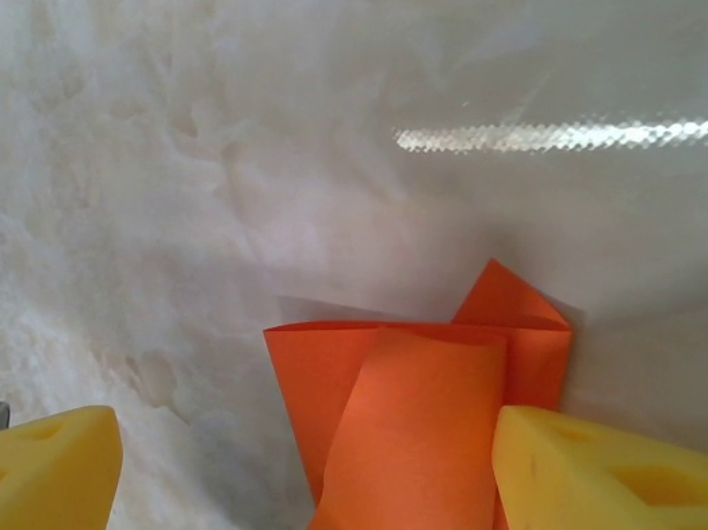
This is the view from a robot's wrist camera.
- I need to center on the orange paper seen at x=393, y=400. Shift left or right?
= right
